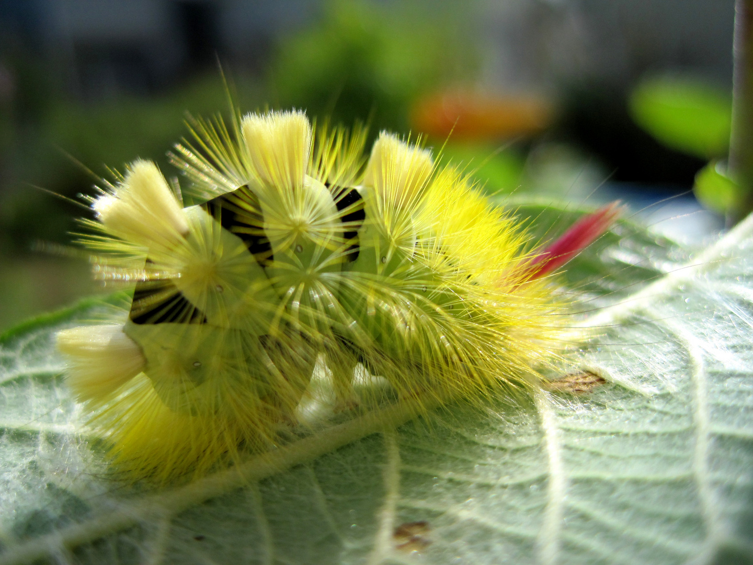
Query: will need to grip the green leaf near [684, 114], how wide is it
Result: 1.8 cm
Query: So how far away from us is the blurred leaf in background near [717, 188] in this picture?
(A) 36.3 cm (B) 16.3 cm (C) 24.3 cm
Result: (B)
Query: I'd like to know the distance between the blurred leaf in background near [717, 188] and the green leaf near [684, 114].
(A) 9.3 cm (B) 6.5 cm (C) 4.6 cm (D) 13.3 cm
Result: (C)
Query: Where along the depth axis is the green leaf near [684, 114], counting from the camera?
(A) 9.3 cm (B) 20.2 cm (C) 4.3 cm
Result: (B)
